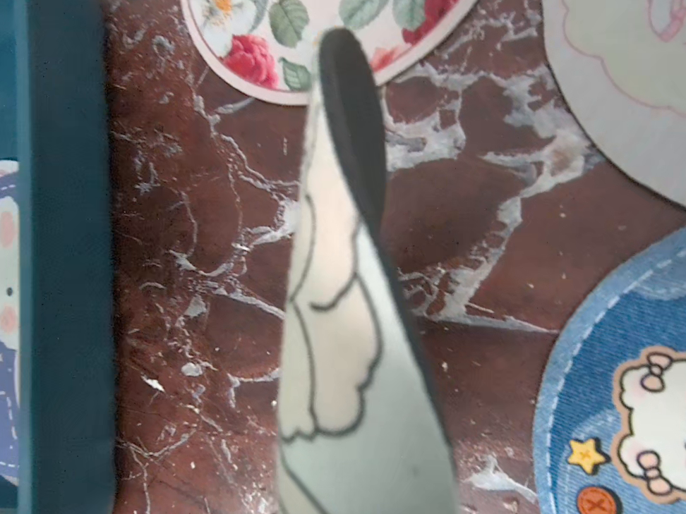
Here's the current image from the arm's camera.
Input: If I'm looking through this camera, how far away is the point at (128, 122)? Use centimeters. A rough figure will do. Digits only.
Output: 28
Input: Does the point at (32, 288) appear closer to the camera than the point at (212, 197) in this picture? True or false?
Output: true
Input: Depth comparison between the point at (520, 197) and the point at (136, 1): which is farther?
Output: point at (136, 1)
Input: Which object has the greater depth, the point at (350, 190) or the point at (204, 385)?
Output: point at (204, 385)
Input: I'd like to know the distance between the point at (128, 122) and the point at (212, 197). Use centimeters. A rough figure will do. Digits only.
Output: 8
